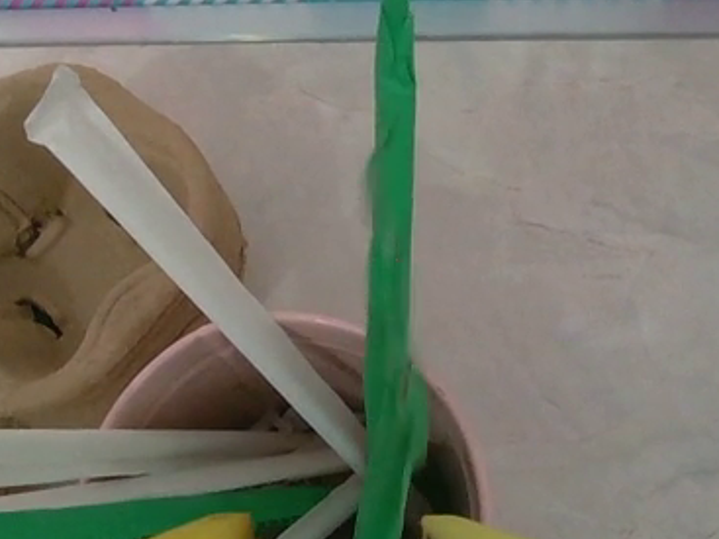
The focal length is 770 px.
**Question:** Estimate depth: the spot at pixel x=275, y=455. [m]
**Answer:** Somewhere near 0.21 metres.

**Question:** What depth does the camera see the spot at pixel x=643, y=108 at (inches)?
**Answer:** 13 inches or so.

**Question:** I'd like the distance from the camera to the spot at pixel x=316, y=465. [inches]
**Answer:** Approximately 8 inches.

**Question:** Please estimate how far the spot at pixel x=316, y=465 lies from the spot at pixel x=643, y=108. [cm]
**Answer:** Just about 22 centimetres.

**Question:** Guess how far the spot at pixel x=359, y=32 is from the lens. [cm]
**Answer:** The spot at pixel x=359, y=32 sits about 38 centimetres away.

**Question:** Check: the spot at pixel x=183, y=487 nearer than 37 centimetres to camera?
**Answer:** Yes

